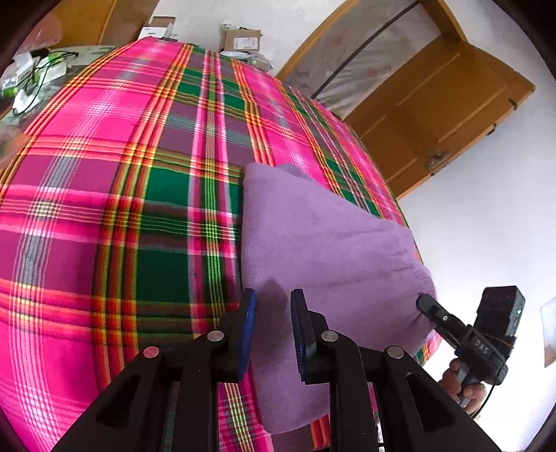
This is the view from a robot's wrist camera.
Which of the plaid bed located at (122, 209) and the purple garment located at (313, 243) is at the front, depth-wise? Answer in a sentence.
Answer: The plaid bed located at (122, 209) and the purple garment located at (313, 243) differ in depth, and the closer of them is the plaid bed.
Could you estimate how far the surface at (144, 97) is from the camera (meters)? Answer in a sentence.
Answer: In camera coordinates, the surface at (144, 97) has a depth of 0.189 m.
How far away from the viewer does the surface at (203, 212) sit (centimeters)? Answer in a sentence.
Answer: The z-distance from the camera to the surface at (203, 212) is 17.1 cm.
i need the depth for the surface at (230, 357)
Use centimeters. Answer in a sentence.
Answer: The surface at (230, 357) is at a depth of 6.8 cm.
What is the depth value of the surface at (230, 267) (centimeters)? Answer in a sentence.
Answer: Seen from the camera, the surface at (230, 267) lies at a depth of 16.3 cm.
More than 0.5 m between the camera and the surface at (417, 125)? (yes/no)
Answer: Yes.
